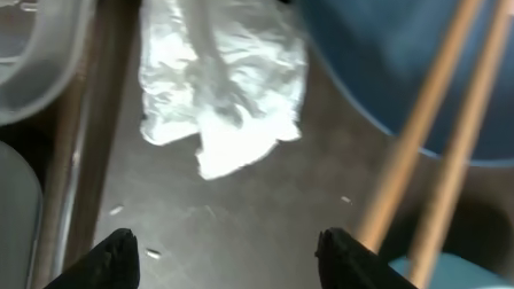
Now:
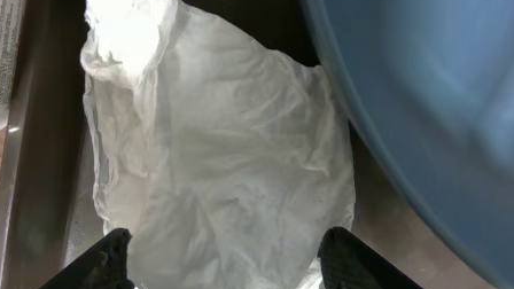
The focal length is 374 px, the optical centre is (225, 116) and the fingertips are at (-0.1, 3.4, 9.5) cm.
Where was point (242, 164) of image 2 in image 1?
[243, 58]
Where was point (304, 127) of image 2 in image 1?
[280, 40]
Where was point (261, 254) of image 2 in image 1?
[253, 110]
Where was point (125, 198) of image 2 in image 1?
[161, 78]
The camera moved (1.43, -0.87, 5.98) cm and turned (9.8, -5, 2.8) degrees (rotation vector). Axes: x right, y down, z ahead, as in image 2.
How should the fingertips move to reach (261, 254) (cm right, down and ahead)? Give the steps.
Same point in image 1: (253, 110)
Lens distortion: small
With the camera's turn undone = (253, 110) rotated by (-9.8, 5, -2.8) degrees = (288, 173)
Shift in y = 173 − 254 = -81 px
Pixels from centre = 173 − 116 = 57 px
Depth = (focal length × move down − pixels from centre × move ahead) ÷ shift = (374 × (-0.87) − 57 × 5.98) ÷ (-81) = (-325.38 − 340.86) ÷ (-81) = -666.24 ÷ (-81) = 8.2 cm
Right of the camera = (x − centre x) × depth ÷ focal length = (261 − 225) × 8.2 ÷ 374 = 0.8 cm
Down from the camera = (y − centre y) × depth ÷ focal length = (254 − 116) × 8.2 ÷ 374 = 3.0 cm
Offset = (right, down, depth) − fingertips = (0.8, 3.0, 8.2) − (-0.1, 3.4, 9.5) = (0.9, -0.4, -1.3) cm
Between the fingers? yes
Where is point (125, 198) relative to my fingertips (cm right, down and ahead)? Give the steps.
Same point in image 1: (161, 78)
Lens distortion: small
With the camera's turn undone = (161, 78) rotated by (-9.8, 5, -2.8) degrees = (194, 145)
Shift in x = 194 − 125 = 69 px
Pixels from centre = 194 − 225 = -31 px
Depth = (focal length × move right − pixels from centre × move ahead) ÷ shift = (374 × 1.43 − (-31) × 5.98) ÷ 69 = (534.82 − (-185.38)) ÷ 69 = 720.2 ÷ 69 = 10.4 cm
Right of the camera = (x − centre x) × depth ÷ focal length = (125 − 225) × 10.4 ÷ 374 = -2.8 cm
Down from the camera = (y − centre y) × depth ÷ focal length = (198 − 116) × 10.4 ÷ 374 = 2.3 cm
Offset = (right, down, depth) − fingertips = (-2.8, 2.3, 10.4) − (-0.1, 3.4, 9.5) = (-2.7, -1.1, 0.9) cm
Between the fingers? maybe
